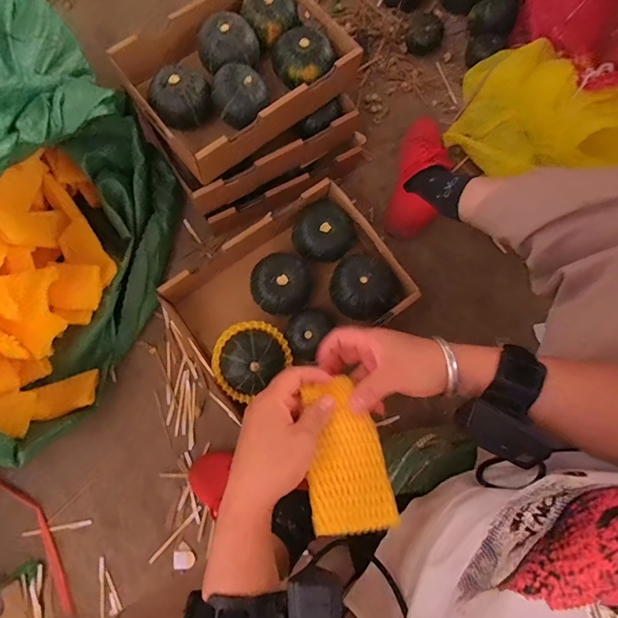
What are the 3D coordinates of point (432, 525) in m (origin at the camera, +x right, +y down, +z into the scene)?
(0.104, 0.184, 0.342)

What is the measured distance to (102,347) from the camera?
60.9cm

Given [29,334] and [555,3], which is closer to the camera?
[29,334]

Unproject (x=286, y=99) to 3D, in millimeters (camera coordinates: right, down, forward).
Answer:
(-33, -301, 532)

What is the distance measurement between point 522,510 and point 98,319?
0.590 meters

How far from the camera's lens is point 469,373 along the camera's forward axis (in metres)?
0.352

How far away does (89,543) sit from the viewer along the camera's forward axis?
0.586m

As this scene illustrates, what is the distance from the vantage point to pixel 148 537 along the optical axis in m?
0.596

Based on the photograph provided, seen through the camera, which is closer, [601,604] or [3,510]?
[601,604]

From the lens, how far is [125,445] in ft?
2.016

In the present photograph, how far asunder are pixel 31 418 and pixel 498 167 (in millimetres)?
872

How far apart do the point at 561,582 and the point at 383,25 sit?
3.317ft

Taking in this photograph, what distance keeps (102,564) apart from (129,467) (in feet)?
0.456

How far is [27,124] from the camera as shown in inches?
18.32

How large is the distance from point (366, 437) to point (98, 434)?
487mm

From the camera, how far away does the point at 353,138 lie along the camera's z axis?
761 millimetres

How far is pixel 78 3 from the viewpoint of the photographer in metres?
0.811

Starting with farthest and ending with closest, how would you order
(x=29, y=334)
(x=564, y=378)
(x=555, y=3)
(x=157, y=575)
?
(x=555, y=3), (x=157, y=575), (x=29, y=334), (x=564, y=378)

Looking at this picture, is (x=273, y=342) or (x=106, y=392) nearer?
(x=273, y=342)

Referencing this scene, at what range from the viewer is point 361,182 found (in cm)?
75.7

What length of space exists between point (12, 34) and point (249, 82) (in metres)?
0.351

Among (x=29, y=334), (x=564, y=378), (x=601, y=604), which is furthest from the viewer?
(x=29, y=334)

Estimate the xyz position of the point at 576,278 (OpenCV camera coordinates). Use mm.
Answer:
(312, -37, 464)
